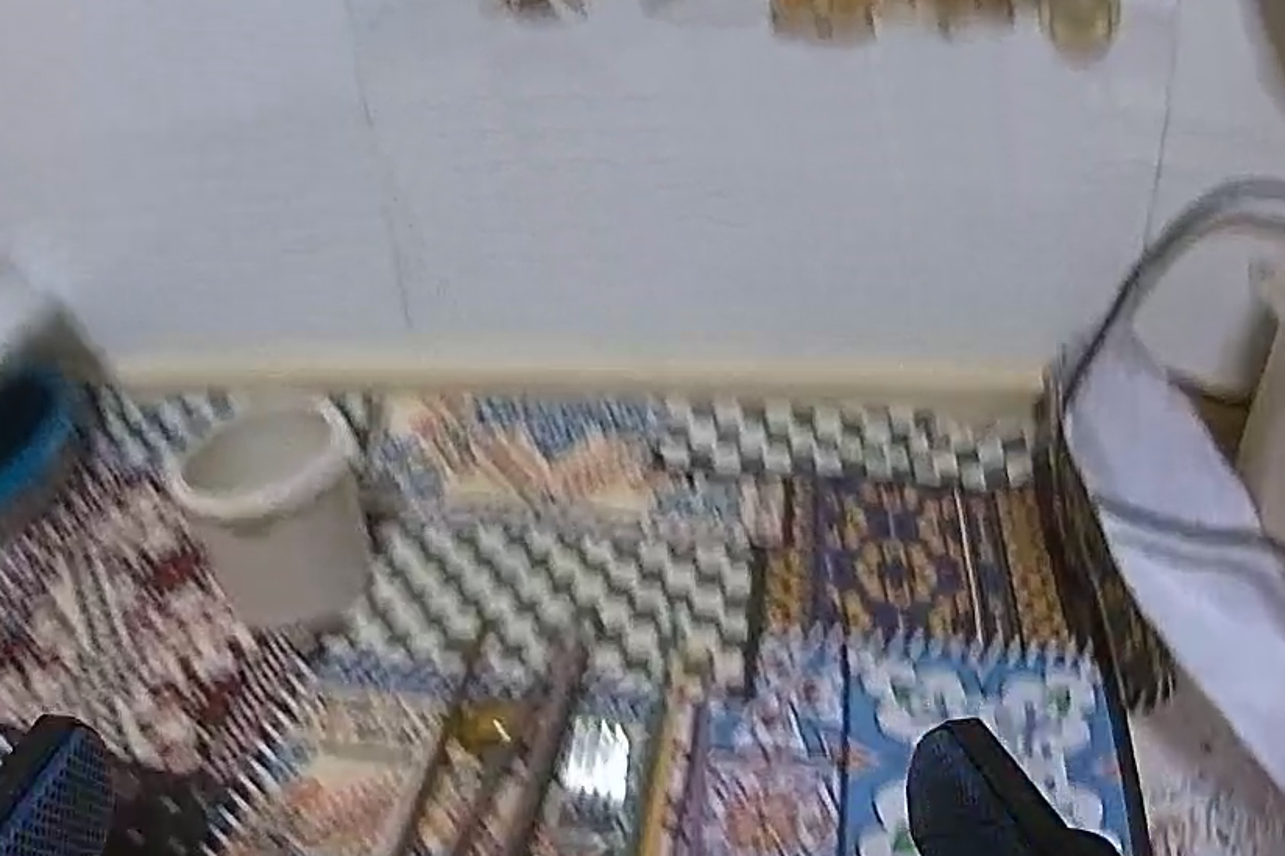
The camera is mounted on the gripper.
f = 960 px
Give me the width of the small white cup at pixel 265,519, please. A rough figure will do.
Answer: That'd be about 8 centimeters.
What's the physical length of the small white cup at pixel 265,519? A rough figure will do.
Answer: 12 centimeters or so.
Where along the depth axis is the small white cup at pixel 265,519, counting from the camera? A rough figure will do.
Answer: Around 43 centimeters.
